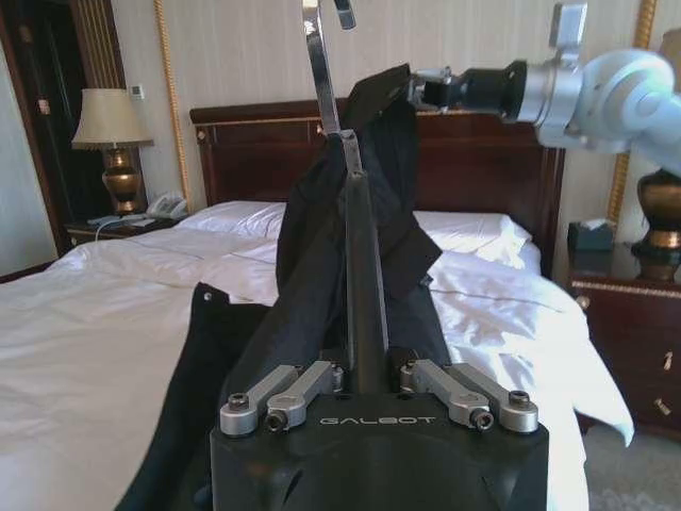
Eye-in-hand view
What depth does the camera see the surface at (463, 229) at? 63.5 in.
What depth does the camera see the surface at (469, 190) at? 75.2 in.
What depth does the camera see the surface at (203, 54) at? 92.1 in.
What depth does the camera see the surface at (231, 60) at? 89.6 in.
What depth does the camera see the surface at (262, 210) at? 84.3 in.
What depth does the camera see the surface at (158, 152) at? 106.3 in.
